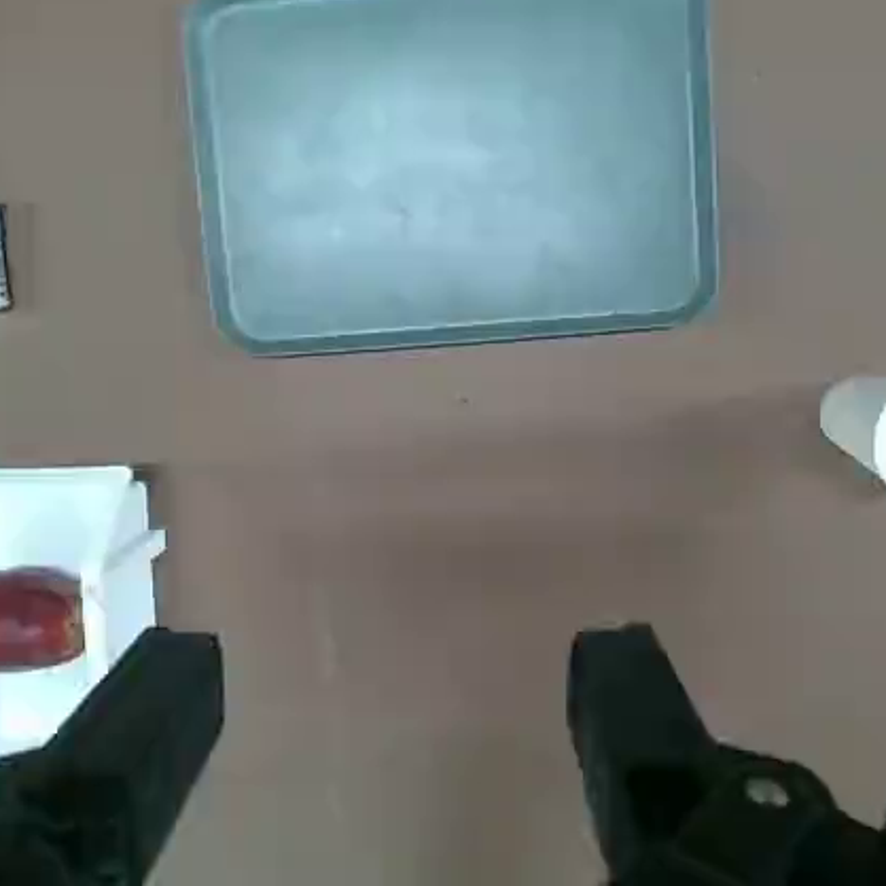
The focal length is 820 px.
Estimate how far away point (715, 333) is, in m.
0.57
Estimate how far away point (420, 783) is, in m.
0.62
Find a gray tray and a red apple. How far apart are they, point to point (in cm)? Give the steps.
Gray tray: at (450, 153), depth ≈ 56.0 cm
Red apple: at (15, 619), depth ≈ 54.8 cm
Offset across the image ≈ 43.1 cm
Depth offset = 56.0 - 54.8 = 1.2 cm
Distance = √(offset across the image² + depth offset²) = √(43.1² + 1.2²) = 43.1 cm
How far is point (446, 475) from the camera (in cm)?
58.8
